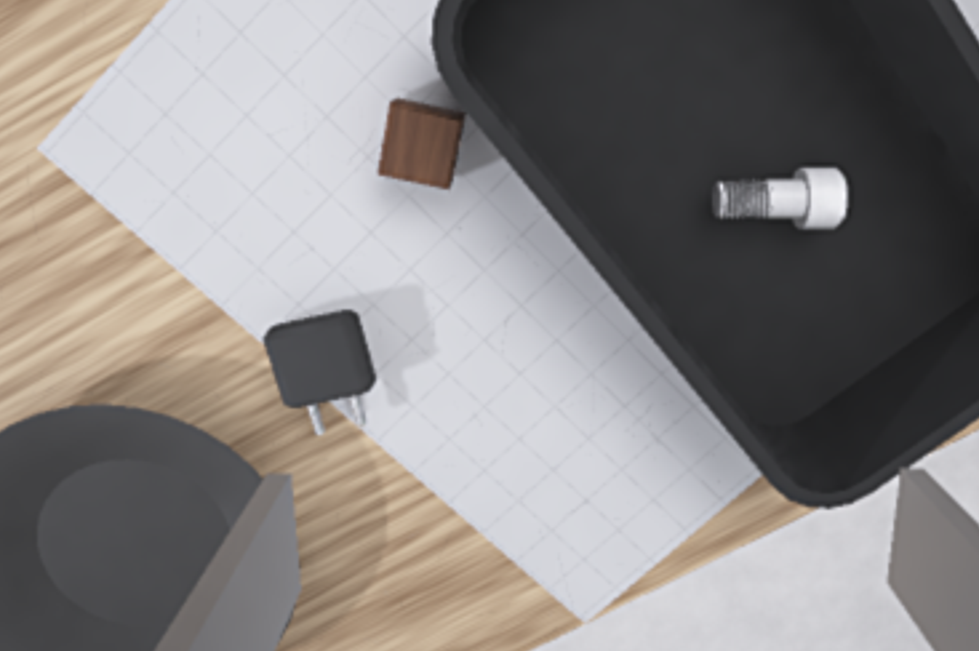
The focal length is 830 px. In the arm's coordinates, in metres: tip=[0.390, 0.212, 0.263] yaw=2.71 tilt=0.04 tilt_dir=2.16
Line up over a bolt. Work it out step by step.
Bolt: at (788, 198)
Going straight down, the gripper lands at: (534, 214)
Error right in the picture: about 0.102 m
Error up in the picture: about 0.010 m
Picture right, in the arm's axes = (cos(yaw), sin(yaw)) = (cos(2.71), sin(2.71)) = (-0.908, 0.418)
Picture up, in the arm's axes = (-sin(yaw), cos(yaw)) = (-0.418, -0.908)
Move = error right * picture right + error up * picture up = 0.102 * (-0.908, 0.418) + 0.010 * (-0.418, -0.908) = (-0.097, 0.034) m
Target = tip + move = (0.390, 0.212) + (-0.097, 0.034) = (0.293, 0.246) m
Length of the move = sqrt((-0.097)^2 + 0.034^2) = 0.103 m
Already lined up (within 0.02 m)? 0.103 >= 0.02, so no
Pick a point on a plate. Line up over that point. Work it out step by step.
Plate: at (86, 542)
Going straight down, the gripper lands at: (534, 214)
Error right in the picture: about -0.209 m
Error up in the picture: about -0.151 m
Picture right, in the arm's axes = (cos(yaw), sin(yaw)) = (cos(2.71), sin(2.71)) = (-0.908, 0.418)
Picture up, in the arm's axes = (-sin(yaw), cos(yaw)) = (-0.418, -0.908)
Move = error right * picture right + error up * picture up = -0.209 * (-0.908, 0.418) + (-0.151) * (-0.418, -0.908) = (0.253, 0.050) m
Target = tip + move = (0.390, 0.212) + (0.253, 0.050) = (0.643, 0.262) m
Length of the move = sqrt(0.253^2 + 0.050^2) = 0.258 m
Already lined up (within 0.02 m)? 0.258 >= 0.02, so no
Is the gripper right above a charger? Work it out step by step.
Charger: at (321, 364)
Going straight down, the gripper lands at: (534, 214)
Error right in the picture: about -0.091 m
Error up in the picture: about -0.060 m
Picture right, in the arm's axes = (cos(yaw), sin(yaw)) = (cos(2.71), sin(2.71)) = (-0.908, 0.418)
Picture up, in the arm's axes = (-sin(yaw), cos(yaw)) = (-0.418, -0.908)
Move = error right * picture right + error up * picture up = -0.091 * (-0.908, 0.418) + (-0.060) * (-0.418, -0.908) = (0.108, 0.016) m
Target = tip + move = (0.390, 0.212) + (0.108, 0.016) = (0.498, 0.228) m
Length of the move = sqrt(0.108^2 + 0.016^2) = 0.109 m
Lined up (within 0.02 m)? 0.109 >= 0.02, so no
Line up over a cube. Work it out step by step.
Cube: at (420, 142)
Going straight down, the gripper lands at: (534, 214)
Error right in the picture: about -0.045 m
Error up in the picture: about 0.035 m
Picture right, in the arm's axes = (cos(yaw), sin(yaw)) = (cos(2.71), sin(2.71)) = (-0.908, 0.418)
Picture up, in the arm's axes = (-sin(yaw), cos(yaw)) = (-0.418, -0.908)
Move = error right * picture right + error up * picture up = -0.045 * (-0.908, 0.418) + 0.035 * (-0.418, -0.908) = (0.026, -0.051) m
Target = tip + move = (0.390, 0.212) + (0.026, -0.051) = (0.416, 0.161) m
Length of the move = sqrt(0.026^2 + (-0.051)^2) = 0.057 m
Already lined up (within 0.02 m)? 0.057 >= 0.02, so no
